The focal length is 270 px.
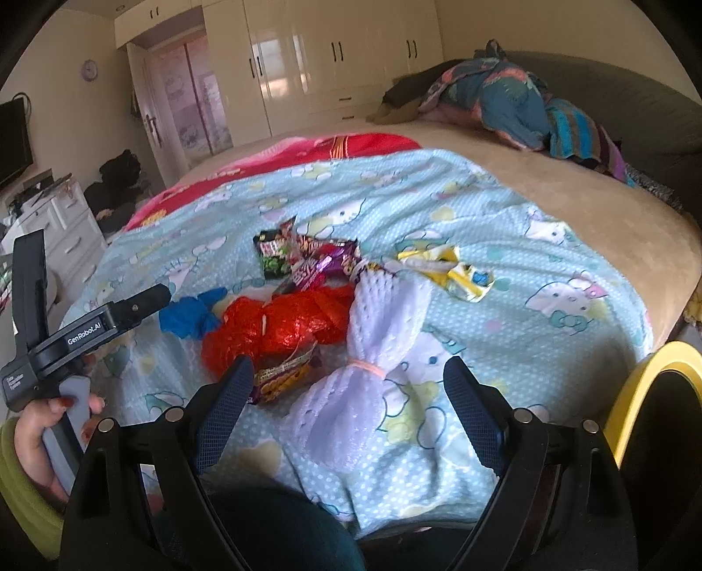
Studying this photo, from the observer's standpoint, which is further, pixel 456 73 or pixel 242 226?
pixel 456 73

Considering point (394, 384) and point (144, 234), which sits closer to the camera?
point (394, 384)

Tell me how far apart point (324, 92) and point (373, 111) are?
0.551 meters

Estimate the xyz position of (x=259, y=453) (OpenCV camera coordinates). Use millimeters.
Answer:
(-65, 118, 159)

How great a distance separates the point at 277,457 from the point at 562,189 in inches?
29.81

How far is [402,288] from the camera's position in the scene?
0.667 feet

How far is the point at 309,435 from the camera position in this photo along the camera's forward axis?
0.138m

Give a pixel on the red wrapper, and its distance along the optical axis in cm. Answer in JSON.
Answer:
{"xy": [281, 330], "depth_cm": 19.9}

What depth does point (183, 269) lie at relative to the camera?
35.1 cm

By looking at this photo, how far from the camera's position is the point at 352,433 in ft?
0.435

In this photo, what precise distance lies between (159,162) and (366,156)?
2524mm

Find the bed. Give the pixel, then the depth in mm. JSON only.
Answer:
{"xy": [571, 211], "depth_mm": 397}

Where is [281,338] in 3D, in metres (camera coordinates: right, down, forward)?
(-0.051, 0.038, 0.197)

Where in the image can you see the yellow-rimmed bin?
(632, 387)

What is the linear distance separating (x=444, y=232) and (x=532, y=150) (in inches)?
33.12

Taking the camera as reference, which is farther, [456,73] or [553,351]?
[456,73]

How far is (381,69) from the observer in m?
2.078

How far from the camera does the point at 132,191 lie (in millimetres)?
1470

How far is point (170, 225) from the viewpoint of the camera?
491mm

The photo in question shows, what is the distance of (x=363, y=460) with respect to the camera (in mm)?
154
